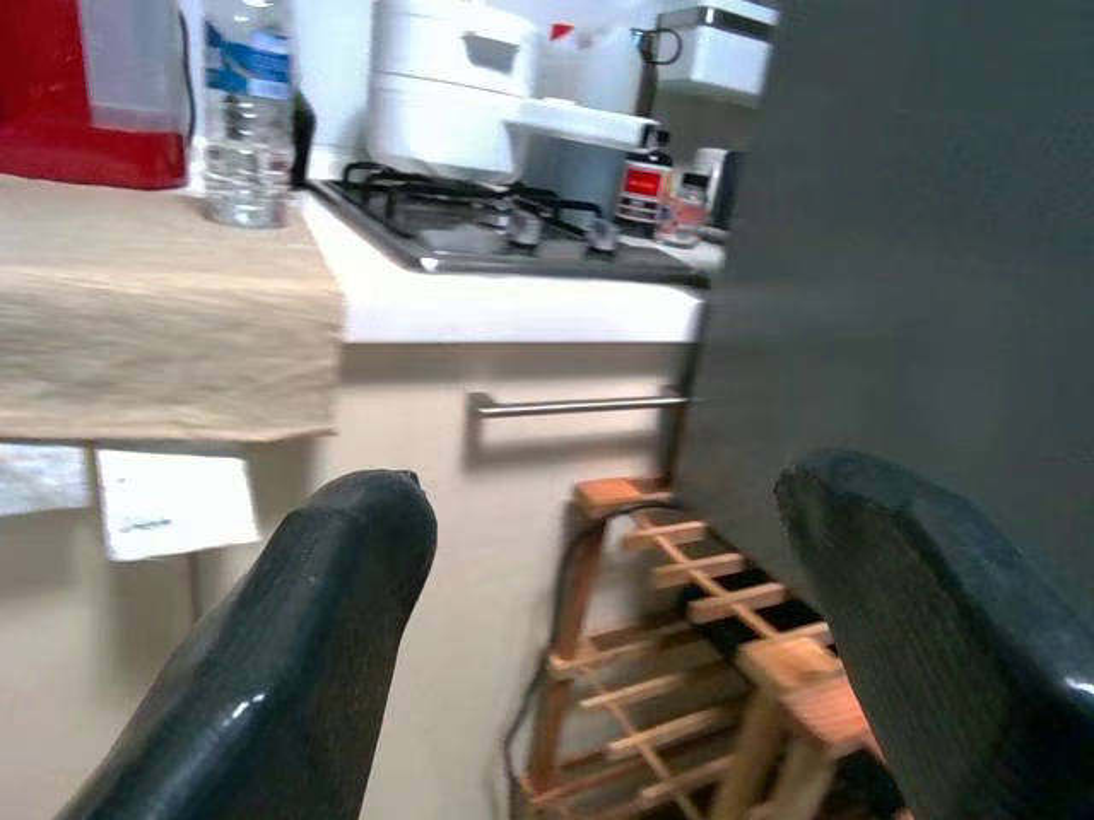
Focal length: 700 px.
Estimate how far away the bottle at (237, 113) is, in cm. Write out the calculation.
Actual size ≈ 5.9 cm
Edges: (207, 113), (291, 113)
Apparent size = 291 - 207 = 84 px
Distance = focal length · actual size / apparent size = 700 · 5.9 / 84 = 49.2 cm
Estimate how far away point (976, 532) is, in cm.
7.0
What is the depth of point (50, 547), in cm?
41.5
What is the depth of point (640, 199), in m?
0.923
